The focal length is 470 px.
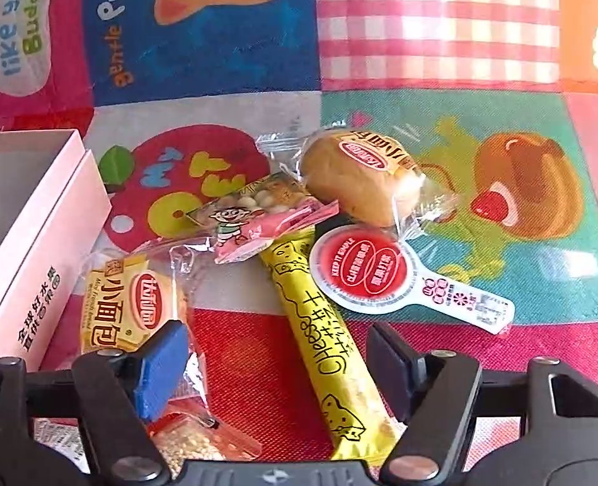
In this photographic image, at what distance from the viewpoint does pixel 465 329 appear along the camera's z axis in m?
0.237

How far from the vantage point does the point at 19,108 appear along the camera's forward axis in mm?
386

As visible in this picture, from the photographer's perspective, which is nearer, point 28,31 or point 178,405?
point 178,405

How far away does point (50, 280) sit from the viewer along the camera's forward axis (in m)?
0.231

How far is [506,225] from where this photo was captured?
0.278m

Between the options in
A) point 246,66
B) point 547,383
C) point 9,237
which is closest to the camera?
point 547,383

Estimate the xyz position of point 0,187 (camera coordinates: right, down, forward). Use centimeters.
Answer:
(-21.2, -3.8, 28.6)

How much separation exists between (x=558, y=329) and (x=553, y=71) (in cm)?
21.9

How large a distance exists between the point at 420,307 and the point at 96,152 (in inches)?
10.68

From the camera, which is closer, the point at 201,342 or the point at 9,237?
the point at 9,237

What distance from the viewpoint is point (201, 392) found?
0.665 ft

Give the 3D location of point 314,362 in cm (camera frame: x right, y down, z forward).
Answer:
(0.7, 5.4, 20.9)

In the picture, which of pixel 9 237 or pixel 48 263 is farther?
pixel 48 263

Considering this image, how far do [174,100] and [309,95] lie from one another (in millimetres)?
111

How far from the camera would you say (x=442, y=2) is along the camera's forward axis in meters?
0.313

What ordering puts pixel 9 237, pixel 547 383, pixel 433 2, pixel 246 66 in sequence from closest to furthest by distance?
pixel 547 383, pixel 9 237, pixel 433 2, pixel 246 66

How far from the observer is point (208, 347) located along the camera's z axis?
0.237m

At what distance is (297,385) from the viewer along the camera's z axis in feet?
0.724

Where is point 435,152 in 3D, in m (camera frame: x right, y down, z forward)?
(0.096, -0.063, 0.316)

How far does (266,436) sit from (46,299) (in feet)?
0.446

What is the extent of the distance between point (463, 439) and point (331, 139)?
8.77 inches

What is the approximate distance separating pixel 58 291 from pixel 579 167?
0.351 m

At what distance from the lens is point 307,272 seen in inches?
9.54
